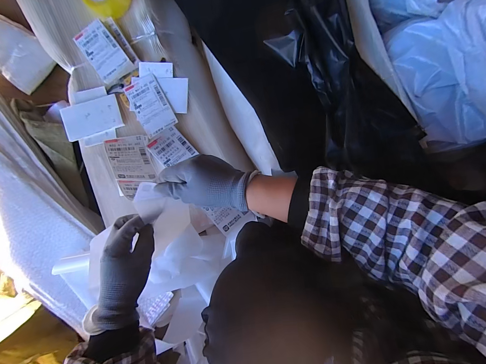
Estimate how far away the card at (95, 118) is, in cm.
52.7
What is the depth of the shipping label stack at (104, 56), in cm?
53.2
